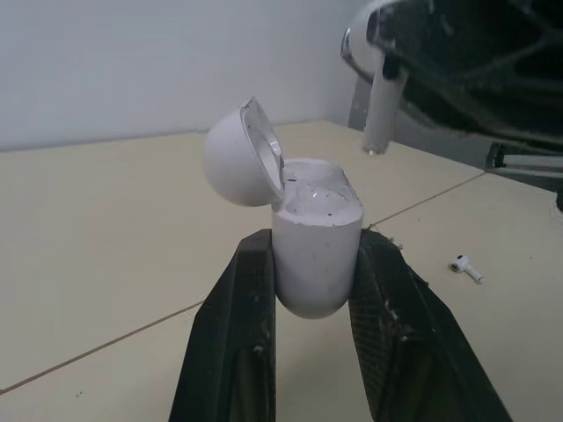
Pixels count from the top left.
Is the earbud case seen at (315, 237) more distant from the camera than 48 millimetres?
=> yes
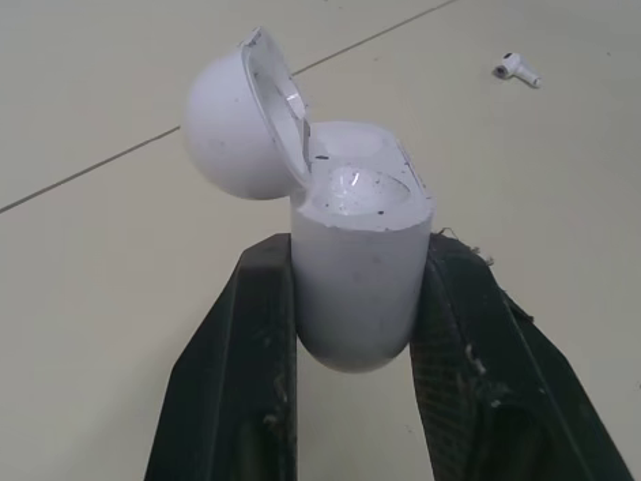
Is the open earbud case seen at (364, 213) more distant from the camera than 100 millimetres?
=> no
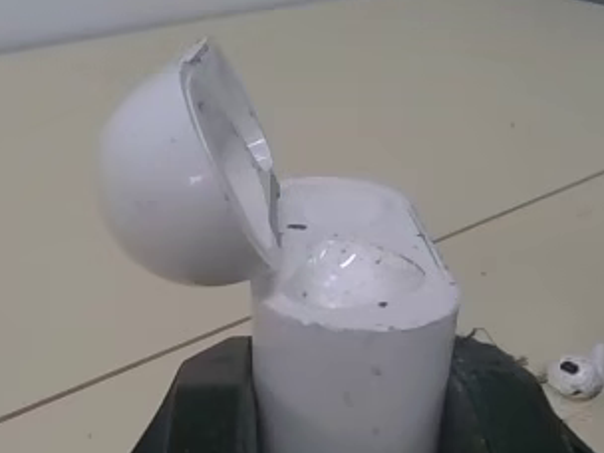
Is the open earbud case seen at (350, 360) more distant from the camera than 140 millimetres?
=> no
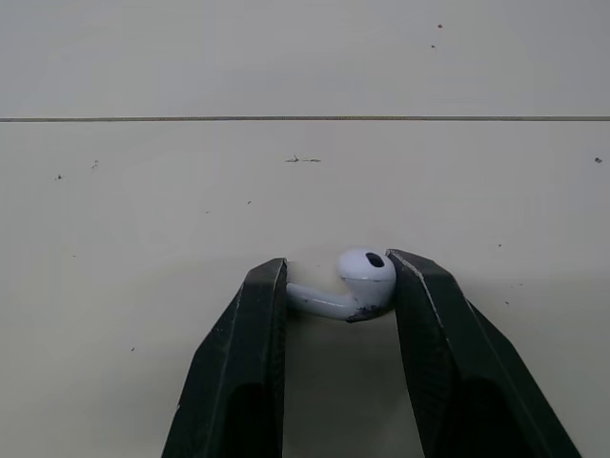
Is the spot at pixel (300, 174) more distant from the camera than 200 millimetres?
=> no
